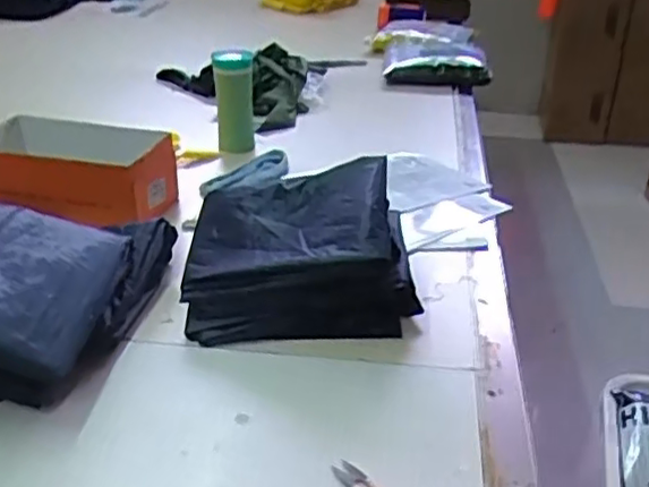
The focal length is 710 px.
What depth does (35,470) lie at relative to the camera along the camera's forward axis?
0.68 m

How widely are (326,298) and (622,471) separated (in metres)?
0.86

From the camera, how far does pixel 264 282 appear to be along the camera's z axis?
86.0 cm

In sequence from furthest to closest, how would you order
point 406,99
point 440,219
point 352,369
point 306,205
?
point 406,99 → point 440,219 → point 306,205 → point 352,369

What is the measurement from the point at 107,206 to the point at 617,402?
1.12 m

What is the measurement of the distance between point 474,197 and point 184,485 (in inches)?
34.75

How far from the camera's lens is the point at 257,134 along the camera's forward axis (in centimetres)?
150.5

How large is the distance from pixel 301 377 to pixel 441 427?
166mm

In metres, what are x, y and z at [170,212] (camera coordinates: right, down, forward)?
(-0.261, -0.053, 1.202)

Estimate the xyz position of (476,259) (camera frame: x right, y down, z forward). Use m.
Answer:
(0.235, 0.026, 1.111)

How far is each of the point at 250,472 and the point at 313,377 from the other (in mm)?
154

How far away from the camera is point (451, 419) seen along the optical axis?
0.76 meters

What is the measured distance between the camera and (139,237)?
93.7 cm

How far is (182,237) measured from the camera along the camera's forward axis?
43.79 inches

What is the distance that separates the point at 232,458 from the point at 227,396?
0.262 feet

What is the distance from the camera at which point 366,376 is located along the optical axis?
815 mm

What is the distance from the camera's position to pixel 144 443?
0.70 m

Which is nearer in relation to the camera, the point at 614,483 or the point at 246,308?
the point at 246,308

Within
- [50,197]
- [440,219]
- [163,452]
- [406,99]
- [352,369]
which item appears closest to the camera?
[163,452]

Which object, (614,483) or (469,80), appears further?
(469,80)

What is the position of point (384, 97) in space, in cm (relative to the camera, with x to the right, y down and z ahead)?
(15.2, -36.8, 182.2)

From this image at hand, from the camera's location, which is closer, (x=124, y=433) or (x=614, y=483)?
(x=124, y=433)

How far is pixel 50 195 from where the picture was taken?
108.5cm
